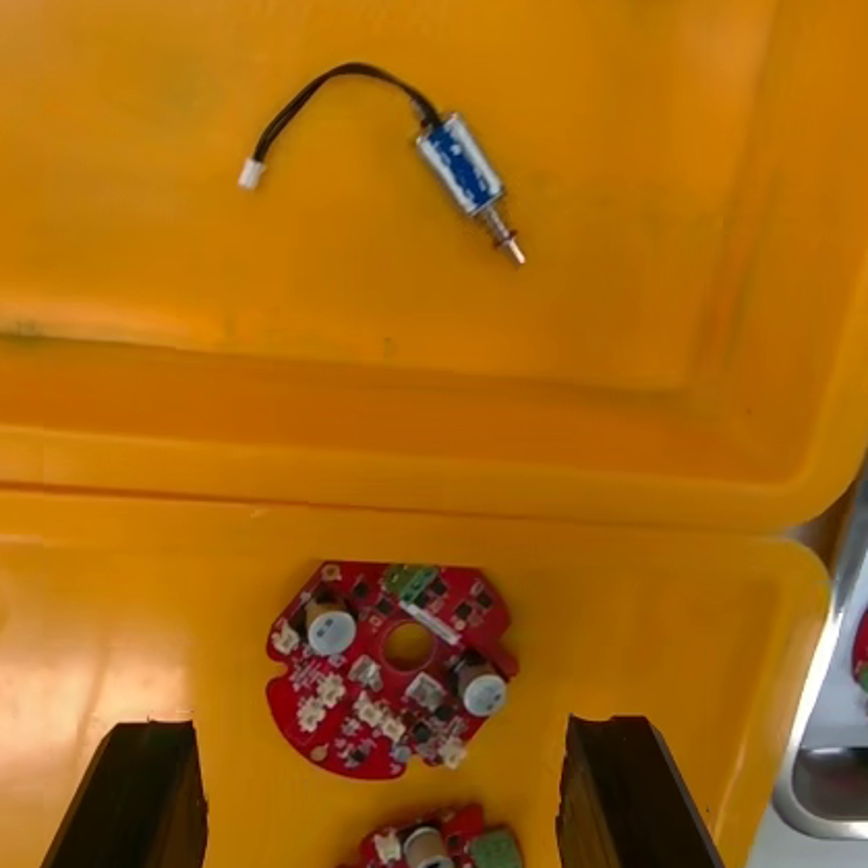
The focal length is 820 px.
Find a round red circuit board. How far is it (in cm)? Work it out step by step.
Pixel: (375, 705)
Edge pixels: (286, 670), (516, 670)
Apparent size = 516 - 286 = 230 px
Real size: about 8.7 cm
Depth = focal length * real size / apparent size = 820 * 8.7 / 230 = 31.0 cm
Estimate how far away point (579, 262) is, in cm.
27.2
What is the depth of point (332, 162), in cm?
25.3
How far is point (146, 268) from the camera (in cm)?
25.4
